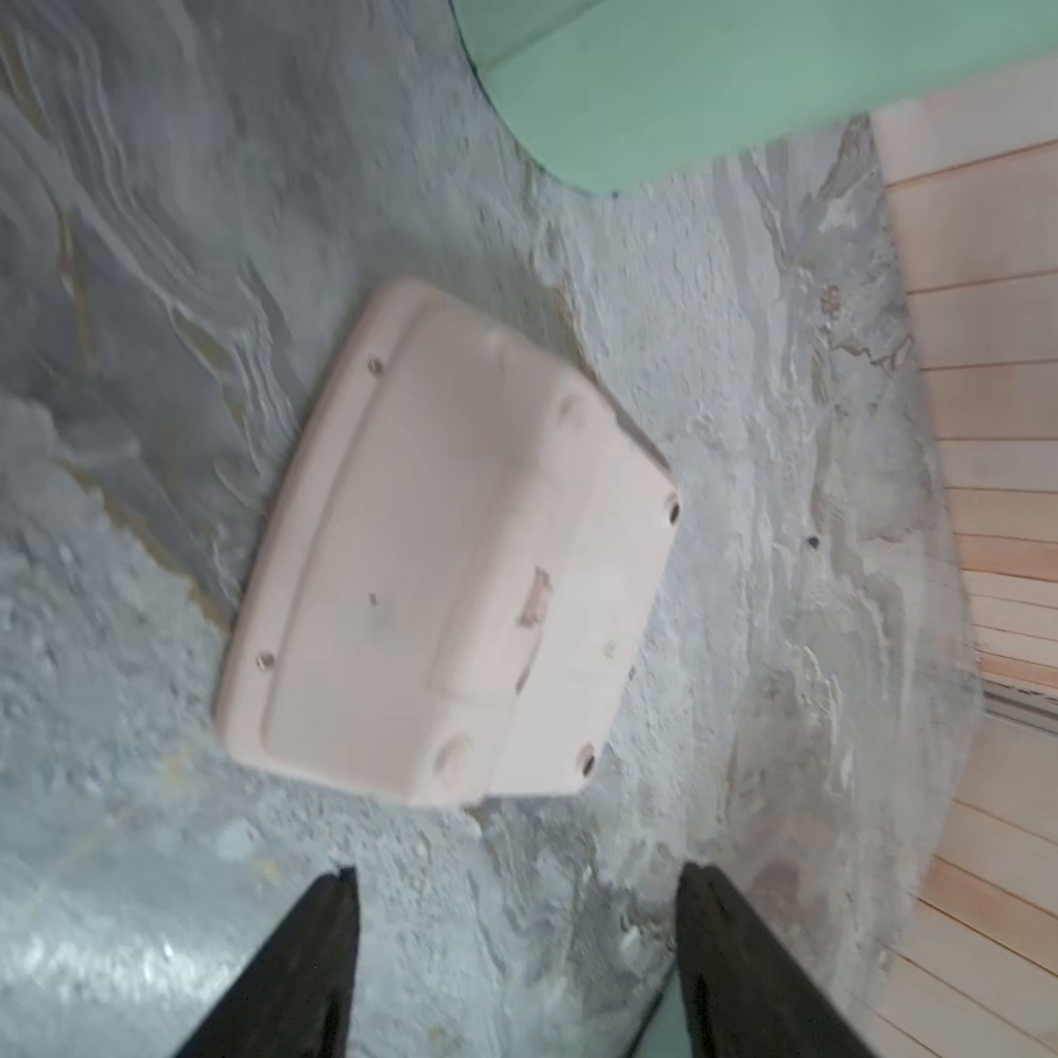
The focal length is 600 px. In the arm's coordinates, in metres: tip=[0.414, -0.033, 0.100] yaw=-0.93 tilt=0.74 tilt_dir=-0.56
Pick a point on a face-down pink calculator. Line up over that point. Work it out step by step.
Face-down pink calculator: pixel (455, 560)
Where the gripper would land: (343, 731)
Gap right in the picture ≈ 0.029 m
Gap up in the picture ≈ 0.035 m
Picture right, in the arm's axes = (cos(yaw), sin(yaw)) = (cos(-0.93), sin(-0.93)) = (0.598, -0.802)
Picture up, in the arm's axes = (-sin(yaw), cos(yaw)) = (0.802, 0.598)
Move = gap right × picture right + gap up × picture up = 0.029 × (0.598, -0.802) + 0.035 × (0.802, 0.598) = (0.045, -0.002) m
Target = tip + move = (0.414, -0.033) + (0.045, -0.002) = (0.459, -0.035) m
Distance to move = √(0.045² + (-0.002)²) = 0.045 m
Lined up already (within 0.02 m)? 0.045 ≥ 0.02, so no
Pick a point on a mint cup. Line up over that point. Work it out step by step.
Mint cup: pixel (652, 81)
Where the gripper would land: (343, 731)
Gap right in the picture ≈ 0.068 m
Gap up in the picture ≈ 0.135 m
Picture right, in the arm's axes = (cos(yaw), sin(yaw)) = (cos(-0.93), sin(-0.93)) = (0.598, -0.802)
Picture up, in the arm's axes = (-sin(yaw), cos(yaw)) = (0.802, 0.598)
Move = gap right × picture right + gap up × picture up = 0.068 × (0.598, -0.802) + 0.135 × (0.802, 0.598) = (0.149, 0.026) m
Target = tip + move = (0.414, -0.033) + (0.149, 0.026) = (0.563, -0.007) m
Distance to move = √(0.149² + 0.026²) = 0.151 m
Lined up already (within 0.02 m)? 0.151 ≥ 0.02, so no
